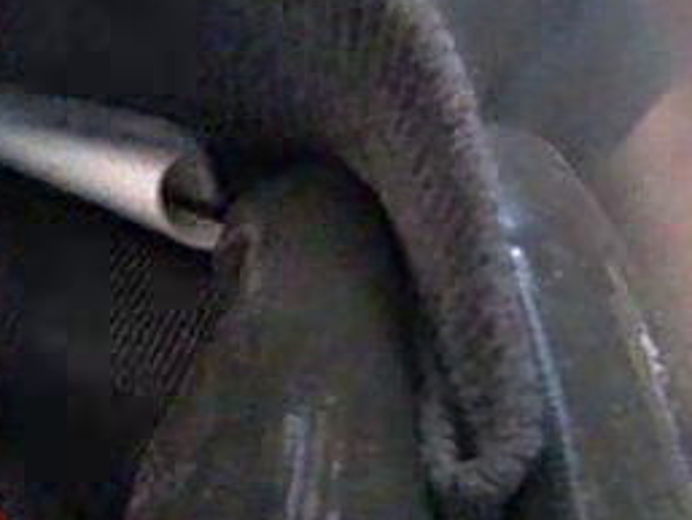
the spot at pixel (125, 163) depth (cm): 9
camera range to the spot at pixel (362, 76) (cm): 7
the spot at pixel (405, 346) camera depth (cm): 6
the spot at pixel (343, 257) z-depth (cm): 7
the spot at pixel (362, 233) depth (from camera) (cm): 7
